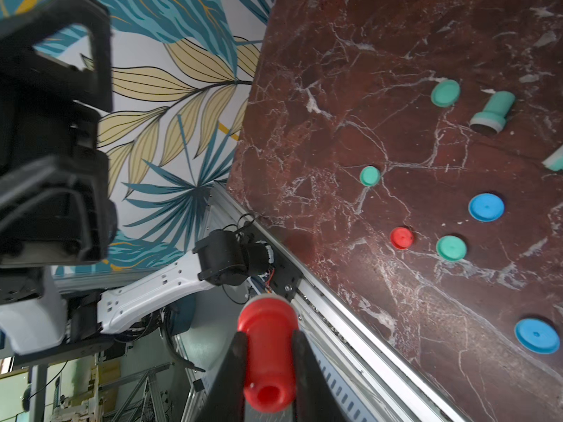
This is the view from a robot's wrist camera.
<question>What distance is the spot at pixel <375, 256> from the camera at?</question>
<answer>Its depth is about 34.4 centimeters.</answer>
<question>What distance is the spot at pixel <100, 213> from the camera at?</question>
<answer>Its depth is about 10.8 centimeters.</answer>
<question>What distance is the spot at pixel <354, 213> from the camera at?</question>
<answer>Its depth is about 37.0 centimeters.</answer>
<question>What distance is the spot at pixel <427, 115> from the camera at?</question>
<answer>Its depth is about 30.1 centimeters.</answer>
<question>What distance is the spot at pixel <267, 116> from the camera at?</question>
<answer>Its depth is about 53.4 centimeters.</answer>
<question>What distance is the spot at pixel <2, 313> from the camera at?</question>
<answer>Its depth is about 24.6 centimeters.</answer>
